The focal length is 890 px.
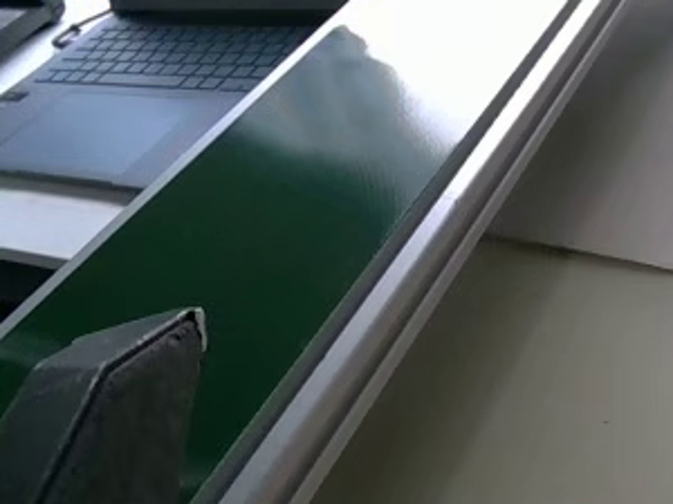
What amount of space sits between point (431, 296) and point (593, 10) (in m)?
0.14

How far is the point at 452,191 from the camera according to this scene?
0.757 feet

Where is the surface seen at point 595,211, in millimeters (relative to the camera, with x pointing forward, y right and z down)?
(312, 93, -14)

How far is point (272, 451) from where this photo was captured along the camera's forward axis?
0.561ft

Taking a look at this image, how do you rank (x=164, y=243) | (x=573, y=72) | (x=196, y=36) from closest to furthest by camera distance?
(x=164, y=243) → (x=573, y=72) → (x=196, y=36)

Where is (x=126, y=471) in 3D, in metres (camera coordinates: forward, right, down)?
(0.080, -0.018, 0.020)

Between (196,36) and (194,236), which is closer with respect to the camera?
(194,236)

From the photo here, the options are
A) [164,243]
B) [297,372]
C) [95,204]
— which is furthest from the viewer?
[95,204]

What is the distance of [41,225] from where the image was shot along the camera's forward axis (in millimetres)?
567

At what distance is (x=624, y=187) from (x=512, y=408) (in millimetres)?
115

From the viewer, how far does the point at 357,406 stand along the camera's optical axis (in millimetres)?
192

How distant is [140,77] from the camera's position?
0.68 m

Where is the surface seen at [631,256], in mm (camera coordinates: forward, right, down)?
(287, 98, 1)

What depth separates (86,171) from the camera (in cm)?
58.7

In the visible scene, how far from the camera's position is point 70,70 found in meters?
0.73

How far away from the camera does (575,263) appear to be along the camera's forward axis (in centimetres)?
29.2

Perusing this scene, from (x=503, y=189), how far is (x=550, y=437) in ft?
0.24

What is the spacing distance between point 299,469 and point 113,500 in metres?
0.10

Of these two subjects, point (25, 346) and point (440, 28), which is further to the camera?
point (440, 28)

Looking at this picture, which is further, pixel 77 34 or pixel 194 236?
pixel 77 34

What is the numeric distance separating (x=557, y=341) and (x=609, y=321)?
0.02m

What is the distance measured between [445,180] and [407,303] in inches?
1.66

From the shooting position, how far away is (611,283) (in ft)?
0.92
